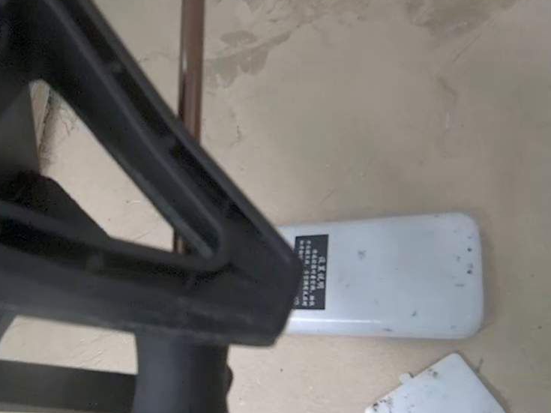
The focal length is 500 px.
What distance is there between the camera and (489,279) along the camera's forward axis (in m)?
0.255

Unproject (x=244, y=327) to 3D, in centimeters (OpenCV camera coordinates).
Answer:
(-0.6, 1.9, 8.1)

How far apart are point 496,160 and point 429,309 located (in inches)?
3.25

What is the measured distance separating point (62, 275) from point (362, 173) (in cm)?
24.0

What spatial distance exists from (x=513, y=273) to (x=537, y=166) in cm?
5.1

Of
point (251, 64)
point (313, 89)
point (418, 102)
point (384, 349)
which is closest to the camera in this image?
point (384, 349)

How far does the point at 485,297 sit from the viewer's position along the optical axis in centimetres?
25.2

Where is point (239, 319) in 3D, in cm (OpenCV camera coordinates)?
(-0.6, 1.7, 8.1)

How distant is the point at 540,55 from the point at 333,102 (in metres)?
0.101

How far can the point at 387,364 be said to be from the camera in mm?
251

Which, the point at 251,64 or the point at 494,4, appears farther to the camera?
the point at 251,64

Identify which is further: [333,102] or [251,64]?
[251,64]

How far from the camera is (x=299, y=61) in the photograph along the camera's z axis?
1.123 feet

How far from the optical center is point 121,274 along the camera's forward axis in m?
0.076

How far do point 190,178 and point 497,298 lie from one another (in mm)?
201

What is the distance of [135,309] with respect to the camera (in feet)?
0.244

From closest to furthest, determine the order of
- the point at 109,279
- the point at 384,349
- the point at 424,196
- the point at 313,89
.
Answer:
the point at 109,279
the point at 384,349
the point at 424,196
the point at 313,89

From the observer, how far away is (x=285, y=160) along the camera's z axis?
31.5 cm

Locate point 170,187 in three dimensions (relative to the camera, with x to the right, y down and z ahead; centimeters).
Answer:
(-1.9, -0.3, 8.9)

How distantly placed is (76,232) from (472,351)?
0.701 feet

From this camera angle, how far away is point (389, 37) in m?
0.327

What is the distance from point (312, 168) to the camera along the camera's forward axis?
30.7 cm

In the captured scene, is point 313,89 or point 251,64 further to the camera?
point 251,64
